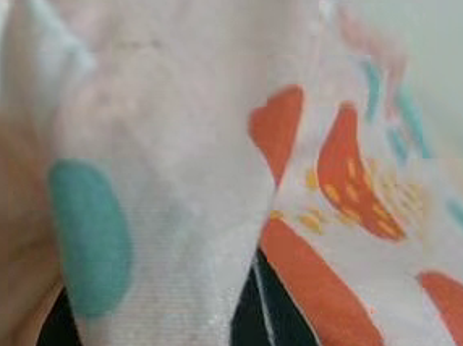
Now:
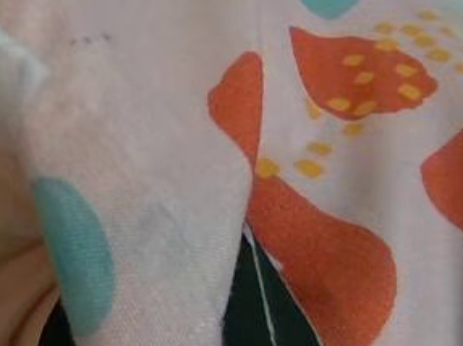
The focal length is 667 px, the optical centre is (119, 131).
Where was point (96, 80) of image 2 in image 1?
moved
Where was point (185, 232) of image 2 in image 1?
moved
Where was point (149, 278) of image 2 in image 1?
moved
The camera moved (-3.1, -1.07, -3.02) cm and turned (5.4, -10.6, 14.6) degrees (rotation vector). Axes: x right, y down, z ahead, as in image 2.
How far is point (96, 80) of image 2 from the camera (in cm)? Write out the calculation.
Same point in image 1: it moved, so can't triangulate
Estimated depth ≈ 8.8 cm
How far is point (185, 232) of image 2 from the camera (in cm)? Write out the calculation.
Same point in image 1: it moved, so can't triangulate
Estimated depth ≈ 7.0 cm
